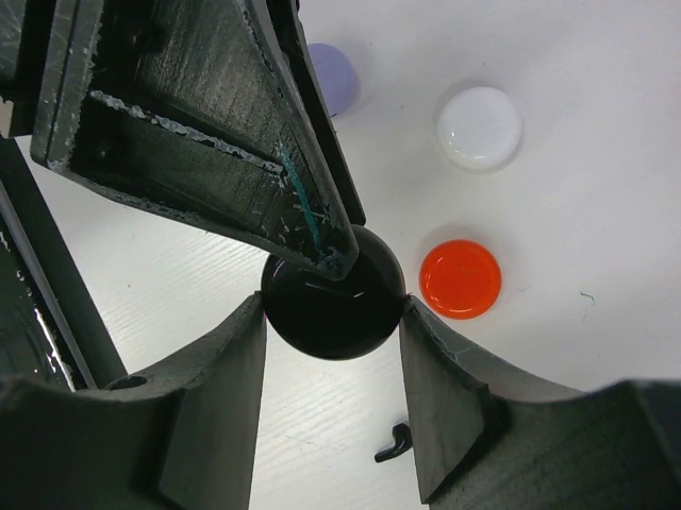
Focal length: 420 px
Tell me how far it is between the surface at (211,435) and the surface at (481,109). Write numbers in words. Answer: twenty-three centimetres
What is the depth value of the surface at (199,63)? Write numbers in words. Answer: ten centimetres
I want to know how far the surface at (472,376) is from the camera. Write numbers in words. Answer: eight centimetres
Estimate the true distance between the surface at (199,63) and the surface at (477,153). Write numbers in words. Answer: nineteen centimetres
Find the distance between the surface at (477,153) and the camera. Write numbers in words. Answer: twenty-five centimetres
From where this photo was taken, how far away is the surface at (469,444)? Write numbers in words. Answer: seven centimetres
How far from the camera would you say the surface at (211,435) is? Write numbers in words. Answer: eight centimetres
